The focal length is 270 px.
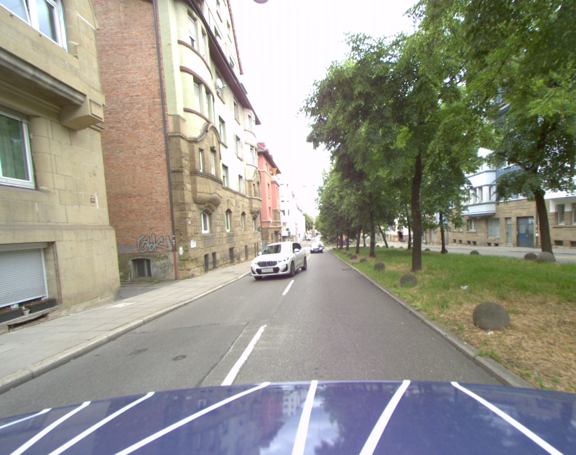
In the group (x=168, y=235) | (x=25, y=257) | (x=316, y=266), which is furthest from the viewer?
(x=316, y=266)

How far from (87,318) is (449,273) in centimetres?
1085

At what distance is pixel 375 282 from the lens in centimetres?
967

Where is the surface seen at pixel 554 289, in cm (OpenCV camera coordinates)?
(585, 136, 534)

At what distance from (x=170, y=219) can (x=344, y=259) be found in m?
13.5

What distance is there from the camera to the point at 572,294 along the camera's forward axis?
4.91 m

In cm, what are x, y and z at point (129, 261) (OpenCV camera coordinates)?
(-772, 170, 1427)

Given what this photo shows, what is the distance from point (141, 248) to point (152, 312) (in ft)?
24.8

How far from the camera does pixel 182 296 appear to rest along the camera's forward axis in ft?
33.1

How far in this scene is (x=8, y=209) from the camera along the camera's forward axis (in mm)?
6451

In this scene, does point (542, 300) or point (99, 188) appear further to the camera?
point (99, 188)

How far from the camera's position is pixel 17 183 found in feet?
23.9

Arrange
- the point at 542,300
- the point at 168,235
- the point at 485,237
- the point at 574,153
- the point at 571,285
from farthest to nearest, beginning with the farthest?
1. the point at 485,237
2. the point at 168,235
3. the point at 574,153
4. the point at 571,285
5. the point at 542,300

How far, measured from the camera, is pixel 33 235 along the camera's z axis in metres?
6.83

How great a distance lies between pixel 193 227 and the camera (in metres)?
14.7

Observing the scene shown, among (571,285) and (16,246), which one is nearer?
(571,285)

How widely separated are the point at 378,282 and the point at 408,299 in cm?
301

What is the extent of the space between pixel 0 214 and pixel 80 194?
210cm

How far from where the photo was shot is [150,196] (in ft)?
47.1

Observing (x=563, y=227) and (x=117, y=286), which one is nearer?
(x=117, y=286)

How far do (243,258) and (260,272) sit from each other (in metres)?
11.7

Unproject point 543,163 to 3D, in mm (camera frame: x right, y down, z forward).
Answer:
(9111, -2284, 8982)

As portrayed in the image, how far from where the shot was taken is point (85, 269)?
26.4 feet
